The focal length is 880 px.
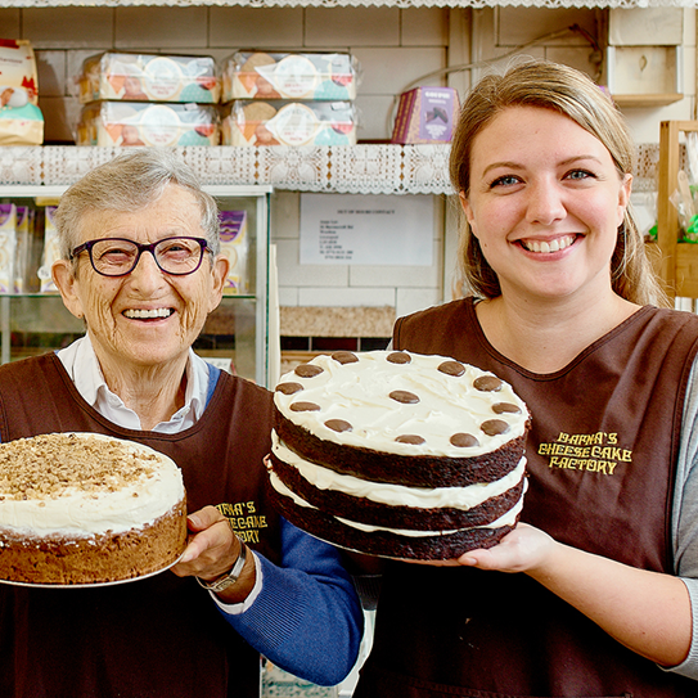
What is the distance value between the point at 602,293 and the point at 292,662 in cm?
70

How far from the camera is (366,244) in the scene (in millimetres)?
3392

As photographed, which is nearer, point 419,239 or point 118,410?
point 118,410

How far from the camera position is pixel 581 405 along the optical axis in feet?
4.20

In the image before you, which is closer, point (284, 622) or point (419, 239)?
point (284, 622)

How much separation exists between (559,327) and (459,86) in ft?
7.29

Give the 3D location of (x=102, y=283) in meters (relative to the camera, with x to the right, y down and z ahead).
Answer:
(-0.39, -0.10, 1.37)

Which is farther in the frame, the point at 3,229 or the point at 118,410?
the point at 3,229

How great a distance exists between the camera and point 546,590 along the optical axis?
1.23 meters

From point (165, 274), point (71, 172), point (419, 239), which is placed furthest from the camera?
point (419, 239)

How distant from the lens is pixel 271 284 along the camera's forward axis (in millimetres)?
2933

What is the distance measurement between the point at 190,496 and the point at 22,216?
1944 mm

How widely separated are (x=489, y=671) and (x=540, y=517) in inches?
8.5

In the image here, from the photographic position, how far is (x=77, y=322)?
3.05m

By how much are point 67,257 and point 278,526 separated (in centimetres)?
56

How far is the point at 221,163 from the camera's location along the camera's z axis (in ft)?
9.47

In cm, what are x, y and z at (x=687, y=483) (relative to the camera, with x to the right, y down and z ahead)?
(45, 18, 121)

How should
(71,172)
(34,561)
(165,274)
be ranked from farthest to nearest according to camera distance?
(71,172)
(165,274)
(34,561)

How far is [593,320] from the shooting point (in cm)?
132

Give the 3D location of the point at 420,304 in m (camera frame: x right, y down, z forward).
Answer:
(0.28, -0.18, 3.43)

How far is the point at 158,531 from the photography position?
119 centimetres

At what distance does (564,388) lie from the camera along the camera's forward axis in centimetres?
130

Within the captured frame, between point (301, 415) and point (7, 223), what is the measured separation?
2.16m
